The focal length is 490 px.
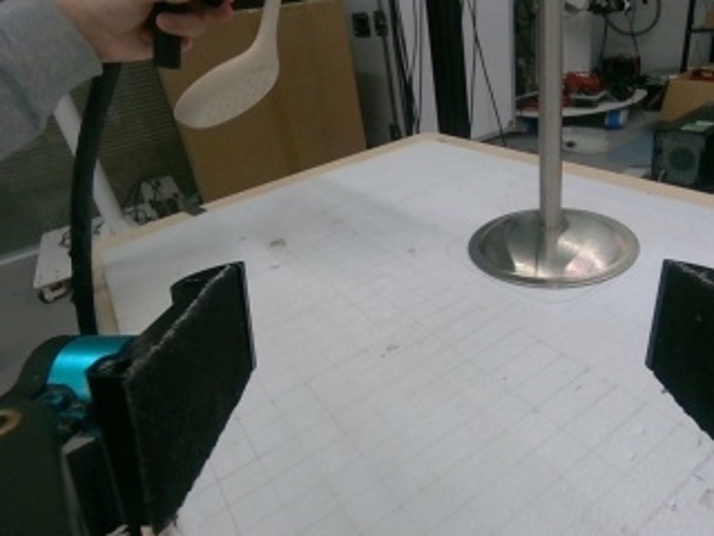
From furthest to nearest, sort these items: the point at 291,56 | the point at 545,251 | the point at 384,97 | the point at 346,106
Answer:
the point at 384,97, the point at 346,106, the point at 291,56, the point at 545,251

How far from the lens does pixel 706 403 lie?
7.5cm

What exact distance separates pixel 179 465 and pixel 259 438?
0.239 metres

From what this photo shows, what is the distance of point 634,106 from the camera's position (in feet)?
9.854

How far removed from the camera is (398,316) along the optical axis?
379 millimetres

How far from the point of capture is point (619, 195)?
492 millimetres

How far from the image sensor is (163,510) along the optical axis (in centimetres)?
6.8

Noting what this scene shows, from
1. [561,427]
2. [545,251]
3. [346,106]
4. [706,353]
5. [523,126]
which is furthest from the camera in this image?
[523,126]

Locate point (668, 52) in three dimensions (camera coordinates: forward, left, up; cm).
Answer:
(295.2, -201.3, 139.7)

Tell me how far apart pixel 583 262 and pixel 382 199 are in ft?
0.908

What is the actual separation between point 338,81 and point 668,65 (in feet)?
7.582

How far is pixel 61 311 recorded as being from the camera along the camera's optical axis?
79.19 inches

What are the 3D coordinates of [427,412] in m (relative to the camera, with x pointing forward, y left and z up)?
(0.287, -0.042, -0.086)

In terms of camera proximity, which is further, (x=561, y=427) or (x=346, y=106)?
(x=346, y=106)

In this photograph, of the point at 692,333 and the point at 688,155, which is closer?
the point at 692,333

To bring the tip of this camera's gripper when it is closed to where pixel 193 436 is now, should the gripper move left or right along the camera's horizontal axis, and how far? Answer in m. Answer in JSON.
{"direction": "left", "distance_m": 0.043}

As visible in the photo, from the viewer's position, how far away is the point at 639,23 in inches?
119.17

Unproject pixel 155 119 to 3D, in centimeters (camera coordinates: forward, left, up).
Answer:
(262.2, 104.7, 77.6)

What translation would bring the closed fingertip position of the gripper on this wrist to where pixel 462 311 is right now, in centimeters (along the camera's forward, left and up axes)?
(25.5, -6.3, -2.7)

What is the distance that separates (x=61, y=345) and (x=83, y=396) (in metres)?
0.012

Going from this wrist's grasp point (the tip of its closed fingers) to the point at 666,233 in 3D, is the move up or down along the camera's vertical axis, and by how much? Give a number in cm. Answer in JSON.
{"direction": "up", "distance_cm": 3.7}

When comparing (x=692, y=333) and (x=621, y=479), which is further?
(x=621, y=479)

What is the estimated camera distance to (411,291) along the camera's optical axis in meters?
0.405

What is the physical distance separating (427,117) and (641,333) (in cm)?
154.6

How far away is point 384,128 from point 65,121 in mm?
1416

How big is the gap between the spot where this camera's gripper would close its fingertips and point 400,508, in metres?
0.168

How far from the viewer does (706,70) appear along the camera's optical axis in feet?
8.077
